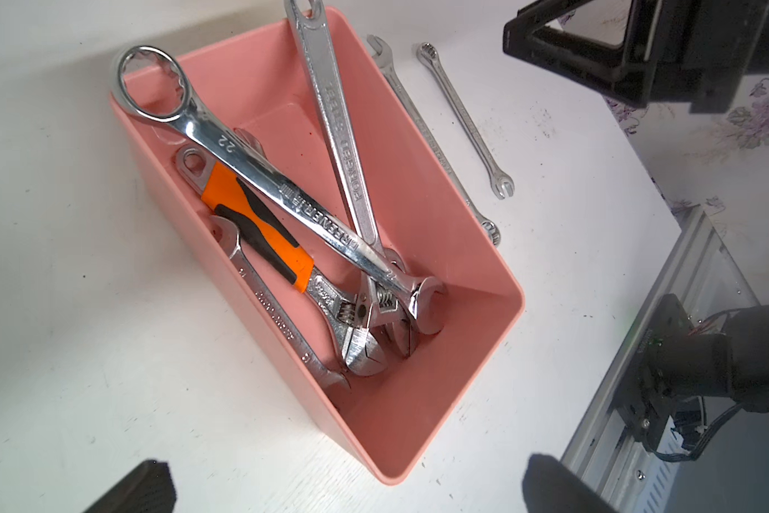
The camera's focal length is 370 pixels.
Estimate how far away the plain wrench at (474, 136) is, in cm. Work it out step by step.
True size: about 17.9 cm
Opposite edges: (422, 43), (508, 196)
Size in pixels = sqrt((508 - 422)^2 + (196 - 43)^2) = 176 px
Distance = focal length * true size / size in pixels = 370 * 17.9 / 176 = 37.6 cm
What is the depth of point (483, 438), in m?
0.325
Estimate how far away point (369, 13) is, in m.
0.376
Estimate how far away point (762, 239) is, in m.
0.575
